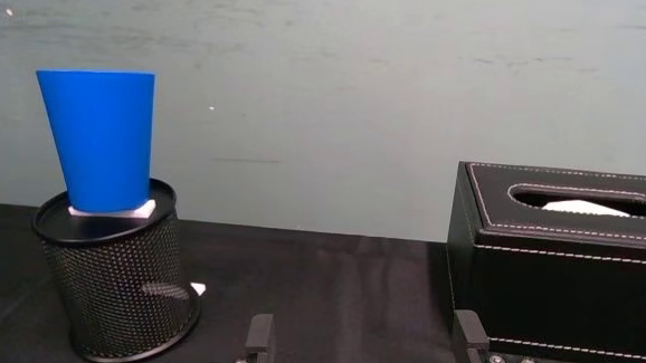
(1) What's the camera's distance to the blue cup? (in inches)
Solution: 9.3 in
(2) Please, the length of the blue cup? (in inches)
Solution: 3.2 in
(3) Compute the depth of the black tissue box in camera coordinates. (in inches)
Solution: 10.7 in
